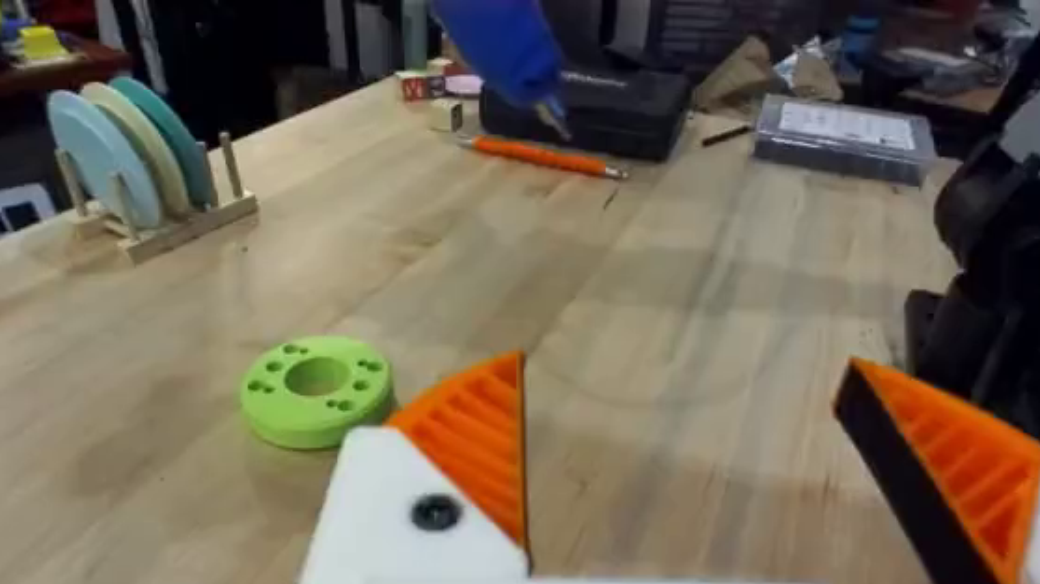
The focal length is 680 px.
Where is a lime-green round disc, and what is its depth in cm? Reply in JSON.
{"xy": [317, 389], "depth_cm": 42.5}
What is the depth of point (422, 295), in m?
0.525
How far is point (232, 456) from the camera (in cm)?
38.1
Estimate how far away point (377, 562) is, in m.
0.115
